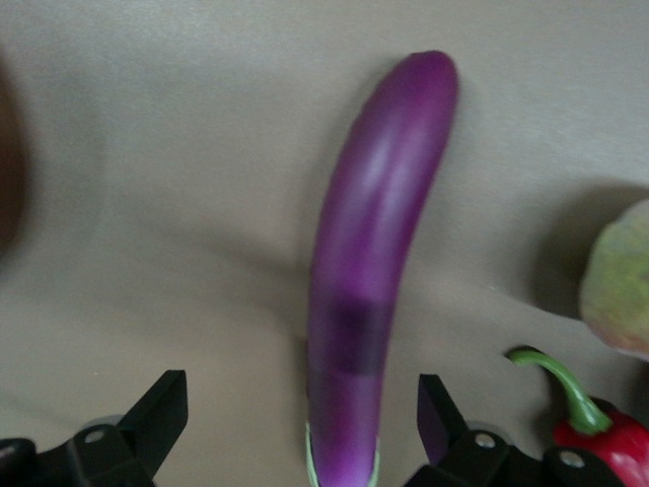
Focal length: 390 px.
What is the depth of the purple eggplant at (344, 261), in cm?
15.6
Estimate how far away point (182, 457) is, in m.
0.236
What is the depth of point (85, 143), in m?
0.186
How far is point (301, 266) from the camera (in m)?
0.195
